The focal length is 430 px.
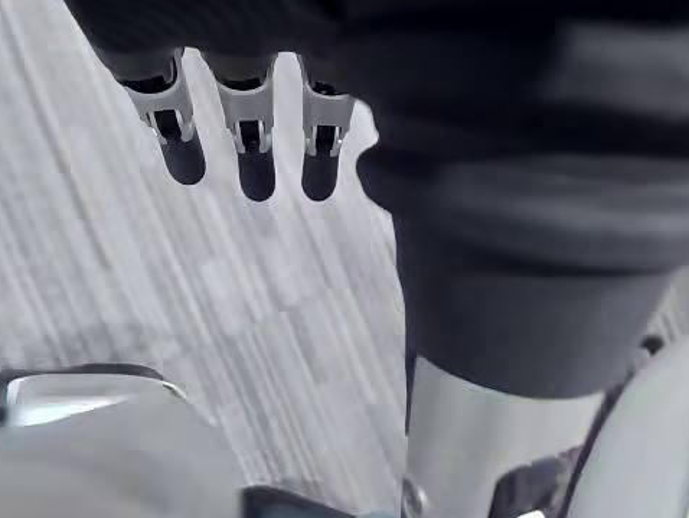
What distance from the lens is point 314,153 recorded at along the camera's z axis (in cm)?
15.2

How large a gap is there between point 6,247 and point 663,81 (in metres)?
0.588

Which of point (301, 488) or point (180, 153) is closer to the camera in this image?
point (180, 153)

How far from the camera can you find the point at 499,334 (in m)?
0.061

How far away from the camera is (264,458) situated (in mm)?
584

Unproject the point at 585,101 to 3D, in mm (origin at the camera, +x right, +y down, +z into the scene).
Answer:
(25, -16, 45)

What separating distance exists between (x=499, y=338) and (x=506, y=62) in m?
0.036

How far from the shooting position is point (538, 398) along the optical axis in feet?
0.211

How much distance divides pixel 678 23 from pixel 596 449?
825mm

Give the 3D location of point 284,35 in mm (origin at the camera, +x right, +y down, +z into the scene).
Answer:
(-9, -34, 65)

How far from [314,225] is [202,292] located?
0.203 meters

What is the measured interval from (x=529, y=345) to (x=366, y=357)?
0.650 meters

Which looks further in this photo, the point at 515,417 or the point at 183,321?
the point at 183,321

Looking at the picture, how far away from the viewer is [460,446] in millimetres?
75

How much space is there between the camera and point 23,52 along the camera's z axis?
0.506 m

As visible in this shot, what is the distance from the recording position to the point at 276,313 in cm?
62.5

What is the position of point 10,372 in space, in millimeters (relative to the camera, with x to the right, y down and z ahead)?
(-356, 121, 455)

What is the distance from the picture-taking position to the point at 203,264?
0.580 metres

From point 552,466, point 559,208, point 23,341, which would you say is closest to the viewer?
point 559,208

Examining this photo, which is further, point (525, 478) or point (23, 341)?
point (23, 341)

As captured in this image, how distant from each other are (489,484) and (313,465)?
23.73 inches

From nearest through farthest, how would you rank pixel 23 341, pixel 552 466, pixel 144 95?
pixel 552 466, pixel 144 95, pixel 23 341

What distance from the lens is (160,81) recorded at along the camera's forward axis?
11.3cm
